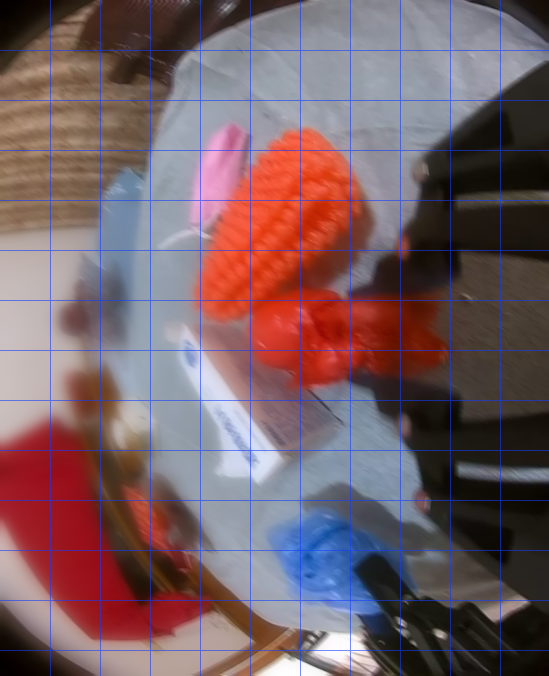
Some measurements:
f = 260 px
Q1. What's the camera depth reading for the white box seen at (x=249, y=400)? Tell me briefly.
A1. Close to 12.4 cm.

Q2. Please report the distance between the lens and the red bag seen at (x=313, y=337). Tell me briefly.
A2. 10.3 cm or so.

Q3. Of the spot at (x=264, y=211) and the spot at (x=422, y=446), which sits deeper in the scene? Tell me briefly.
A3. It would be the spot at (x=264, y=211).

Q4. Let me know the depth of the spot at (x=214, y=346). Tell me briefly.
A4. It's roughly 14.8 cm from the lens.

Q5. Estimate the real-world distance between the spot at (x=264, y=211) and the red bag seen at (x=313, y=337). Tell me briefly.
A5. Best guess: 5.5 cm.

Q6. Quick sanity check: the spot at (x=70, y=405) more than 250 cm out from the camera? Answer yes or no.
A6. No.

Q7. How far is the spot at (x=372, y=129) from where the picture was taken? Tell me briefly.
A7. 10.0 cm or so.

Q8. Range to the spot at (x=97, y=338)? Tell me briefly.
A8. Somewhere near 39.2 cm.

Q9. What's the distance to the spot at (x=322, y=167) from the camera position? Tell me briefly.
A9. It's roughly 8.4 cm from the lens.

